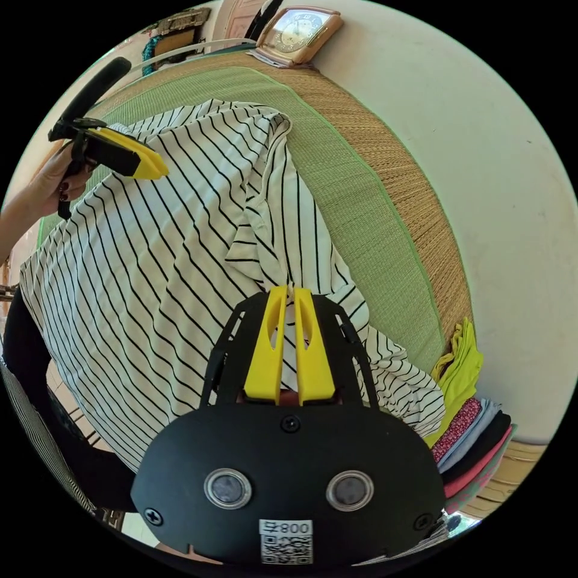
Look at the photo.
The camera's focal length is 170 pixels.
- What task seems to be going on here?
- Someone seems to be using hand-held grippers to fold laundry.
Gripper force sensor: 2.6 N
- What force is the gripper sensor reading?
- 2.6 N
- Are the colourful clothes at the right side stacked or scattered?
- Stacked in a pile
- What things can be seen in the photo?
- A striped cloth, woven mats, a pile of colourful clothes, a clock, a hand and two grippers with yellow jaws are in view.
- Report the depth value at the green mat at (356, 217). (in inches) Round it.
- 10 inches
